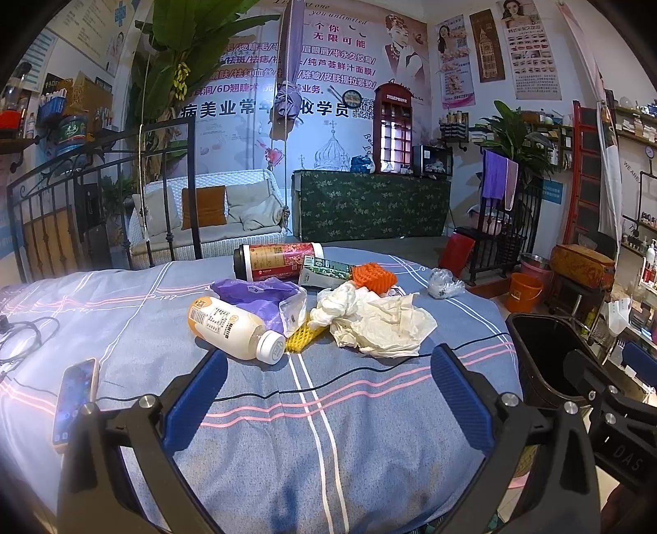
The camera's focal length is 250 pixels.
the surface at (x=440, y=432) vs the surface at (x=401, y=77) nearer	the surface at (x=440, y=432)
the surface at (x=430, y=383) z-depth	10 in
the surface at (x=136, y=286) range from camera	19 in
depth margin the surface at (x=340, y=63) over the surface at (x=483, y=88)	14 in
real distance the surface at (x=136, y=286) to the surface at (x=468, y=314)	28 in
sensor-to-surface at (x=468, y=314) distance	15 in
the surface at (x=401, y=77) to the surface at (x=483, y=88) dist	45 in
